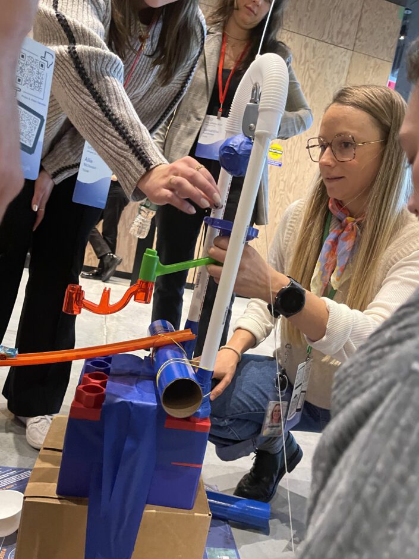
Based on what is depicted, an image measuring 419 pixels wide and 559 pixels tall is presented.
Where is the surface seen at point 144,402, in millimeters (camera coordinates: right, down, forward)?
(-96, 181, 729)

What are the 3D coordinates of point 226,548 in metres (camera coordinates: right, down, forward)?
(0.04, 0.61, 1.13)

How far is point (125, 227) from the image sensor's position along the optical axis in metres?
4.27

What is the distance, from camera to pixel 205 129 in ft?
5.53

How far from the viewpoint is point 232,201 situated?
113 centimetres

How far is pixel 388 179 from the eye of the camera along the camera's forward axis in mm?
1239

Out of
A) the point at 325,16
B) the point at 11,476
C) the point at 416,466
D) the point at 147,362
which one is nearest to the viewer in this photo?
the point at 416,466

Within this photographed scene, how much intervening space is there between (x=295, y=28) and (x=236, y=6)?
294cm

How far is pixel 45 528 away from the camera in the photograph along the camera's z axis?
0.77 metres

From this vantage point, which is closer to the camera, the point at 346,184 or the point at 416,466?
the point at 416,466

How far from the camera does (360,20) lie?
440 cm

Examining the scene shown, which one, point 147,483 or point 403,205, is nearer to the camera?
point 147,483

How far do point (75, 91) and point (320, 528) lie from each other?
86 cm

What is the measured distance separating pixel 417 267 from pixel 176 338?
2.01 ft

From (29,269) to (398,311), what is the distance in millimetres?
1287

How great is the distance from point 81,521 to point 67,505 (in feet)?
0.12

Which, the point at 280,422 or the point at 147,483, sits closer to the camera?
the point at 147,483

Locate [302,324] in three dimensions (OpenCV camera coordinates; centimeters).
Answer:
(20, 10, 107)

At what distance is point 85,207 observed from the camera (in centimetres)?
134

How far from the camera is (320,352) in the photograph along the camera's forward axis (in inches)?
53.2

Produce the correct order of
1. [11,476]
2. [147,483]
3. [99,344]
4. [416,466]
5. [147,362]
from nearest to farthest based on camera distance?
1. [416,466]
2. [147,483]
3. [147,362]
4. [11,476]
5. [99,344]

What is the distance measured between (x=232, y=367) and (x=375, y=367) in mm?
1014

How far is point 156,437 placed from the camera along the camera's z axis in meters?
0.76
